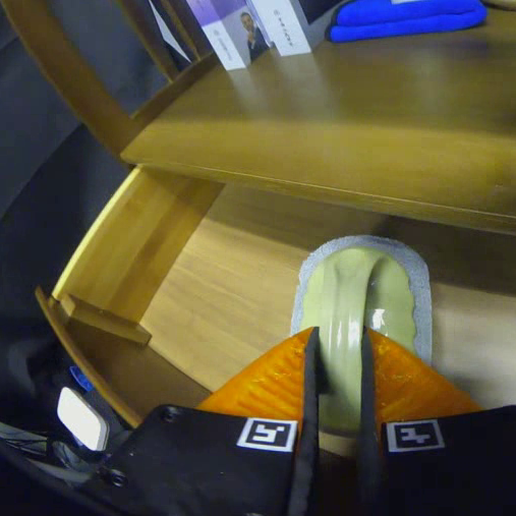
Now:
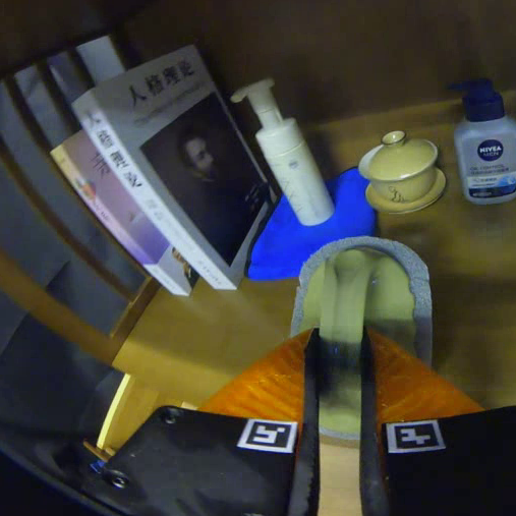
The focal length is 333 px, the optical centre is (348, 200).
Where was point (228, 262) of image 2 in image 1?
[310, 20]
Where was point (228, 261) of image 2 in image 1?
[310, 19]
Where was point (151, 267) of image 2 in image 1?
[213, 27]
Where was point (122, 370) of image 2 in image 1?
[132, 162]
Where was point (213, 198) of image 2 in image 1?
out of view
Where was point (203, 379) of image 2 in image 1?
[243, 133]
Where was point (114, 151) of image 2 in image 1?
out of view
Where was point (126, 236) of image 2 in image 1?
out of view
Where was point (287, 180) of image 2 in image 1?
out of view
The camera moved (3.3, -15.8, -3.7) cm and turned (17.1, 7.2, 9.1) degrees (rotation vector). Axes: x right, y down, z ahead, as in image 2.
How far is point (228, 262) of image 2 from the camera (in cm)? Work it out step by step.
Match in image 1: (310, 20)
Lens distortion: too large to triangulate
Estimated depth ≈ 31.9 cm
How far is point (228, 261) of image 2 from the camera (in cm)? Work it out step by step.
Match in image 1: (310, 19)
Lens distortion: too large to triangulate
Estimated depth ≈ 31.9 cm
